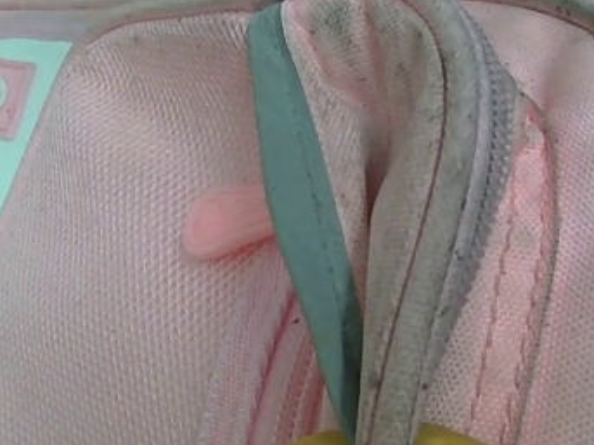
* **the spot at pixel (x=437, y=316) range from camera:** 3.1 inches
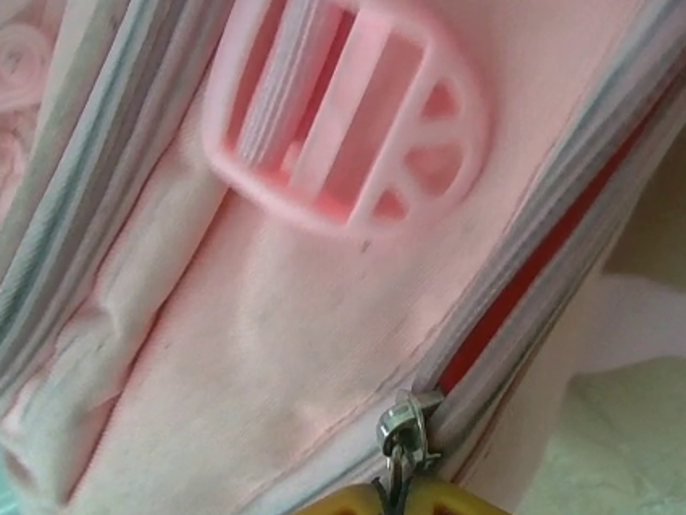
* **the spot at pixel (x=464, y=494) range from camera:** 3.3 inches
